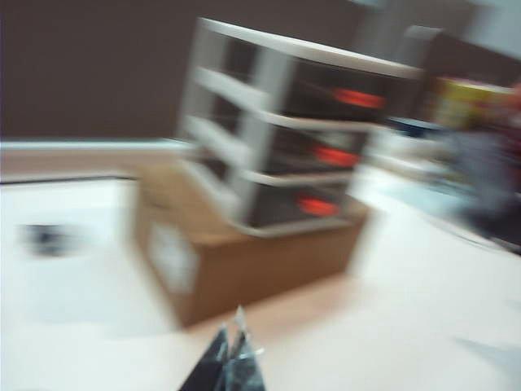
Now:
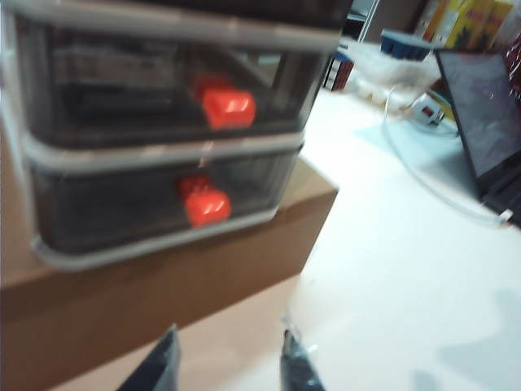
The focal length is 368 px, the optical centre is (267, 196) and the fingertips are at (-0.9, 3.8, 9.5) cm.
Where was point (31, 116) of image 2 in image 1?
[265, 162]
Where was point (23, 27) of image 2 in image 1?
[271, 127]
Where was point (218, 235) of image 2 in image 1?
[320, 229]
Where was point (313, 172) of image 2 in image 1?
[358, 201]
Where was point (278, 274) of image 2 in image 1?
[334, 267]
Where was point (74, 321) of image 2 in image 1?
[250, 269]
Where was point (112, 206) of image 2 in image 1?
[279, 205]
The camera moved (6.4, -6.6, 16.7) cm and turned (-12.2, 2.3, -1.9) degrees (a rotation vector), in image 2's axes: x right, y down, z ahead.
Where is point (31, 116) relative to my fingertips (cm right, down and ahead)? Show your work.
In image 1: (265, 162)
Lens distortion: small
Corrected for the turn = (265, 162) rotated by (12.2, -2.3, 1.9) degrees = (252, 80)
Parallax in x = 252 − 31 = 221 px
Pixels from centre = 252 − 267 = -15 px
Depth = (focal length × move right − pixels from centre × move ahead) / parallax = (368 × 6.4 − (-15) × 16.7) / 221 = (2355.2 − (-250.5)) / 221 = 2605.7 / 221 = 11.8 cm
Right of the camera = (x − centre x) × depth / focal length = (31 − 267) × 11.8 / 368 = -7.6 cm
Down from the camera = (y − centre y) × depth / focal length = (116 − 196) × 11.8 / 368 = -2.6 cm
Offset = (right, down, depth) − fingertips = (-7.6, -2.6, 11.8) − (-0.9, 3.8, 9.5) = (-6.7, -6.4, 2.3) cm
Is that point where the fingertips would close? no
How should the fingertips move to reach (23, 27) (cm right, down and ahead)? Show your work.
In image 1: (271, 127)
Lens distortion: small
Corrected for the turn = (271, 127) rotated by (12.2, -2.3, 1.9) degrees = (260, 41)
Parallax in x = 260 − 23 = 237 px
Pixels from centre = 260 − 267 = -7 px
Depth = (focal length × move right − pixels from centre × move ahead) / parallax = (368 × 6.4 − (-7) × 16.7) / 237 = (2355.2 − (-116.9)) / 237 = 2472.1 / 237 = 10.4 cm
Right of the camera = (x − centre x) × depth / focal length = (23 − 267) × 10.4 / 368 = -6.9 cm
Down from the camera = (y − centre y) × depth / focal length = (27 − 196) × 10.4 / 368 = -4.8 cm
Offset = (right, down, depth) − fingertips = (-6.9, -4.8, 10.4) − (-0.9, 3.8, 9.5) = (-6.0, -8.6, 0.9) cm
Is that point where the fingertips would close? no
